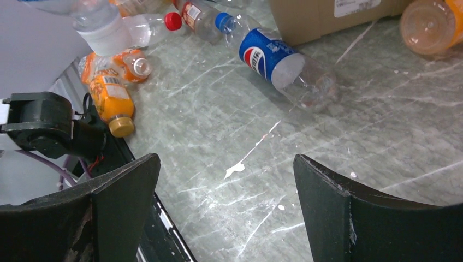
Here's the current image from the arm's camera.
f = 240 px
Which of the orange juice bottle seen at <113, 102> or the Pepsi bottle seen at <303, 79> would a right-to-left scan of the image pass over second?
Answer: the orange juice bottle
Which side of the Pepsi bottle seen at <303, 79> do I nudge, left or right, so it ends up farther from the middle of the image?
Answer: left
